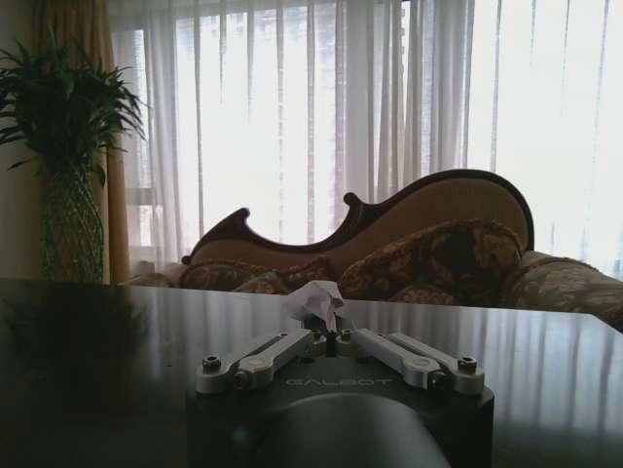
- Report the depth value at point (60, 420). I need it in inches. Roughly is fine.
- 11 in
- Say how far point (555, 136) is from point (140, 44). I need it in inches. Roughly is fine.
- 105 in
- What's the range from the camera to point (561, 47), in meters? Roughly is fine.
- 2.06 m
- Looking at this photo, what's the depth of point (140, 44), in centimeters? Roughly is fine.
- 257 cm
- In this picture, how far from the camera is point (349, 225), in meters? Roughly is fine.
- 1.82 m
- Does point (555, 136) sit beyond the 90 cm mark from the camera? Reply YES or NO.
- YES
